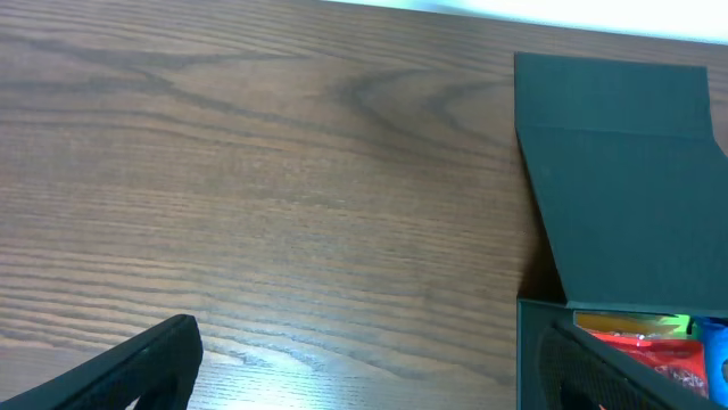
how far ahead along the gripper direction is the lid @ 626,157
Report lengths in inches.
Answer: 10.2 in
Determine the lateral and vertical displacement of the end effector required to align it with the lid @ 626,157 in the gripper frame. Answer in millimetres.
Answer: right 242 mm, down 38 mm
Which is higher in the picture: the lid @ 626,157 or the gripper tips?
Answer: the lid @ 626,157
